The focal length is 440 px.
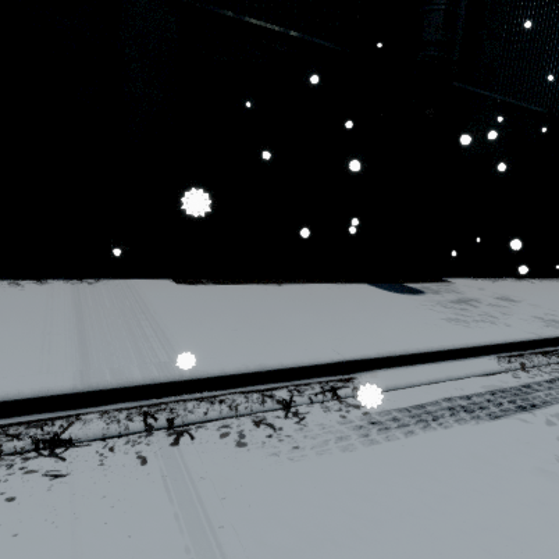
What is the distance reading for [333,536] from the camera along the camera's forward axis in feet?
9.28

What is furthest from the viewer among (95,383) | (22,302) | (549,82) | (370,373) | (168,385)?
(549,82)

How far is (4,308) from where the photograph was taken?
19.9 feet

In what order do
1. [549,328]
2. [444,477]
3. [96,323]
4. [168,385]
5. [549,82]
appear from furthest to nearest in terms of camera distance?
[549,82] > [549,328] > [96,323] > [168,385] > [444,477]

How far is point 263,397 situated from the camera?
446 centimetres

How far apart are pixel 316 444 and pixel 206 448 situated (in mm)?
909

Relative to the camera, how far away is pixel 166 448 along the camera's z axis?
3.65m

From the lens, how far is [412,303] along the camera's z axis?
8274 millimetres

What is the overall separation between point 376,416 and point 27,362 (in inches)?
132

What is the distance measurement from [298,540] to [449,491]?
1.26 metres

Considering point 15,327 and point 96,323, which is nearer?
point 15,327

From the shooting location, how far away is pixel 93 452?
3.56 m

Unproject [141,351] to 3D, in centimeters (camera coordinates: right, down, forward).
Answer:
(-144, 75, 491)

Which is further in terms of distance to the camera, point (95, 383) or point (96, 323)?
point (96, 323)

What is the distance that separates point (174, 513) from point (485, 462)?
8.32 ft

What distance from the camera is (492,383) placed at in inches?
213

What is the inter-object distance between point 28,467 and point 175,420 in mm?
1073

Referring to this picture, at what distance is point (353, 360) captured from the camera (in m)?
5.18

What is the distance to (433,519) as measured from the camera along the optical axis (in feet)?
9.82

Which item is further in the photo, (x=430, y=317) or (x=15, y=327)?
(x=430, y=317)

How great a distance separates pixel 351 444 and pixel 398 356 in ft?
6.16

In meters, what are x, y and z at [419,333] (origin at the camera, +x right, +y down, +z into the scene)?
(2.07, 0.79, 6.38)

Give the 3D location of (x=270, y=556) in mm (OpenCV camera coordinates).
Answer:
(-37, 1608, 2656)
